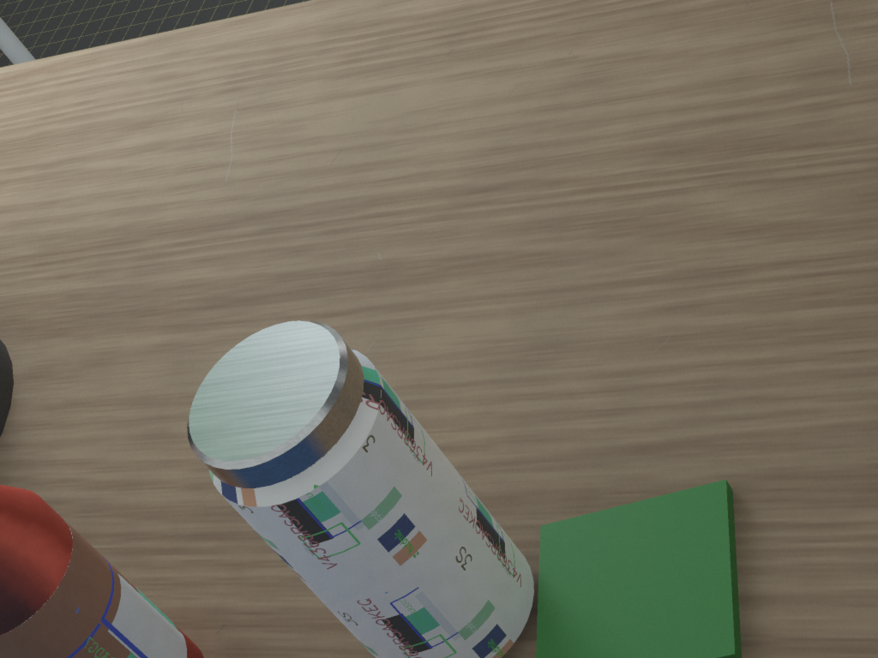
### What's the spatial distance between the jar at 357,497 and the spot at 568,350?
0.191 m

### Compute the depth of the jar at 357,497 in camera coordinates.
0.616 m

### farther from camera: the spot at 20,155 than the spot at 504,537? True or false?
true

### I need to know which is nearer the camera, the spot at 568,350 or the spot at 357,420.
the spot at 357,420

### Length of the straight line joining the spot at 357,420 and the spot at 412,596?
0.076 m

### At what distance from the camera does the spot at 412,596 appear?
0.650 m

### More than 0.5 m between the camera and the spot at 266,391? True or false?
true

### the depth at the spot at 762,537?
0.671 m

